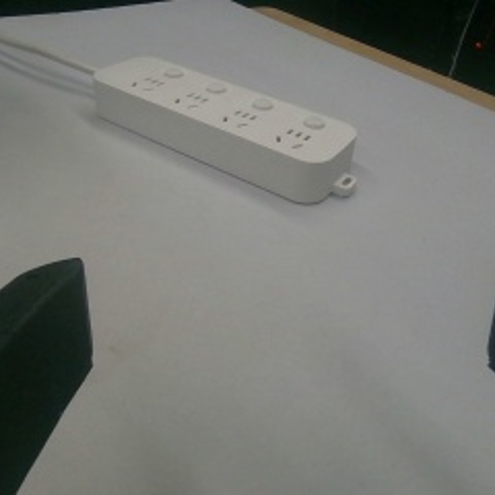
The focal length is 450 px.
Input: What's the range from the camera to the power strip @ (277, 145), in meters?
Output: 0.280 m or so.
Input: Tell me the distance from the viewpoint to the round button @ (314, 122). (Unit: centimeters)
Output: Somewhere near 30.5 cm.
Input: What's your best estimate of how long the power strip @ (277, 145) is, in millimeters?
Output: Approximately 196 mm.
